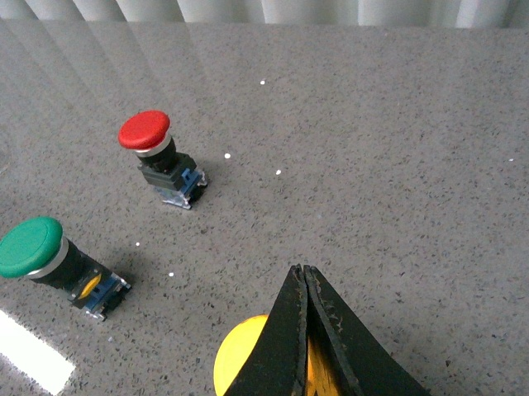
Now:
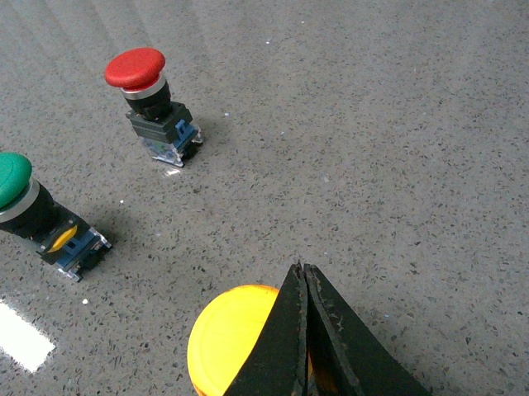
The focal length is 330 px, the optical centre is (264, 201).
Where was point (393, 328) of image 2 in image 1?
hidden
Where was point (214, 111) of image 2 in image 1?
[216, 153]
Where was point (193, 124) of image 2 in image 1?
[198, 169]
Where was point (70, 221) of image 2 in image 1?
[95, 270]
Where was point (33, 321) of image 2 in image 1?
[66, 358]
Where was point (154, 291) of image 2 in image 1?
[170, 327]
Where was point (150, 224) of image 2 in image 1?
[163, 265]
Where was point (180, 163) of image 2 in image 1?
[188, 206]
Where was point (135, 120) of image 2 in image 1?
[145, 171]
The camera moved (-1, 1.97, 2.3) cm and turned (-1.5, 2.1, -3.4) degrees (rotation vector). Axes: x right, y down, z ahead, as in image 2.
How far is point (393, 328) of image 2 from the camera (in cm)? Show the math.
In image 1: hidden, so can't triangulate
Depth by eye ≈ 15.3 cm
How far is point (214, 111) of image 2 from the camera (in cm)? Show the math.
In image 1: (216, 153)
Lens distortion: small
Corrected for the turn = (216, 153) rotated by (1.5, -2.1, 3.4) degrees = (207, 141)
Parallax in y = 141 − 111 = 30 px
Pixels from centre = 141 − 201 = -60 px
Depth = (focal length × move down − pixels from centre × move ahead) / parallax = (330 × 1.97 − (-60) × 2.3) / 30 = (650.1 − (-138)) / 30 = 788.1 / 30 = 26.3 cm
